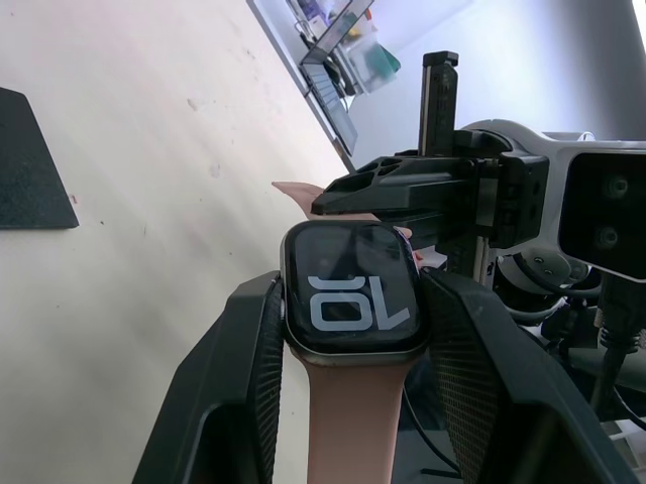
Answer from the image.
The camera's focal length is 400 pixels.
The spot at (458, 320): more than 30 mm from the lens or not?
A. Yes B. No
A.
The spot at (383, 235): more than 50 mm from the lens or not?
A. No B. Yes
B.
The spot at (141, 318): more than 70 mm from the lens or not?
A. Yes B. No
A.
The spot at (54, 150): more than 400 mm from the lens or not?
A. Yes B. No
B.
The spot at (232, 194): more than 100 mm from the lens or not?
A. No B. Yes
B.
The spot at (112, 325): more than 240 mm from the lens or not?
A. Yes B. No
B.
